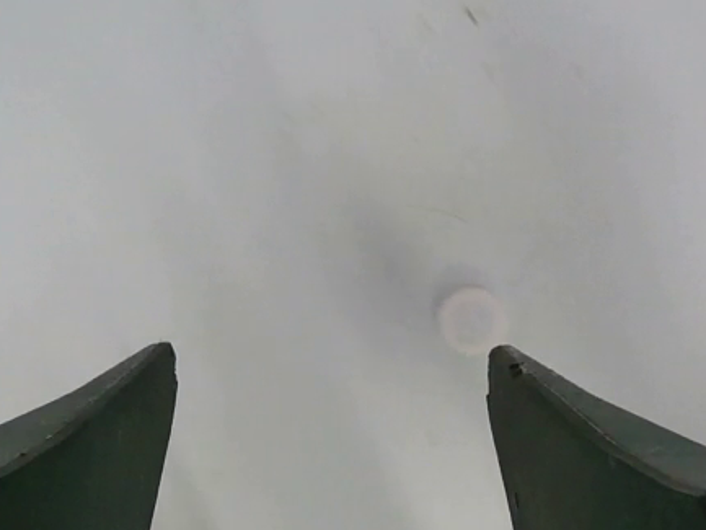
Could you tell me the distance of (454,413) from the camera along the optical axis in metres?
0.308

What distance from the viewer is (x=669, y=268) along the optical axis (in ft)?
0.951

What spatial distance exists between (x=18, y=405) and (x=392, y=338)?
234 mm

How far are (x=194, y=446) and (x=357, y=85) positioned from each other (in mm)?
212

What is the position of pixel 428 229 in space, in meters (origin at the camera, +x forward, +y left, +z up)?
(0.321, -0.037, 0.018)

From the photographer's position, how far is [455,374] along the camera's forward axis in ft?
1.016

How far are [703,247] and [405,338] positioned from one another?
0.463 ft

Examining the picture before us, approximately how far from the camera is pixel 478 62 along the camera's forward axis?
322 mm

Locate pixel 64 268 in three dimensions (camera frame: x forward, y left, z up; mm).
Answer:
(375, 173, -2)

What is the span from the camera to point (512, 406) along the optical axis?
0.426 feet

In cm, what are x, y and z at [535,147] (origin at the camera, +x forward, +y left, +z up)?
(31.1, -8.8, 5.6)

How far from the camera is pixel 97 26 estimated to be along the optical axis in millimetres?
385

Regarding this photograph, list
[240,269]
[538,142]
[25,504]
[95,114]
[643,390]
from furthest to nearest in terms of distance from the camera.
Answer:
[95,114] → [240,269] → [538,142] → [643,390] → [25,504]

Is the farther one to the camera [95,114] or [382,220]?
[95,114]

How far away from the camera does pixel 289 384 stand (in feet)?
1.088

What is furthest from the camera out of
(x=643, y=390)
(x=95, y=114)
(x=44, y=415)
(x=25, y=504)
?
(x=95, y=114)

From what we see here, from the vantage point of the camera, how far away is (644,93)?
0.985ft

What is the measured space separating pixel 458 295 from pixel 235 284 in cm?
12.0

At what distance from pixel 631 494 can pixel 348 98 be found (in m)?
0.288

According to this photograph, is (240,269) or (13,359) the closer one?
(240,269)

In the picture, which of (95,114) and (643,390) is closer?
(643,390)

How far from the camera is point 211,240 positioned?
1.153ft
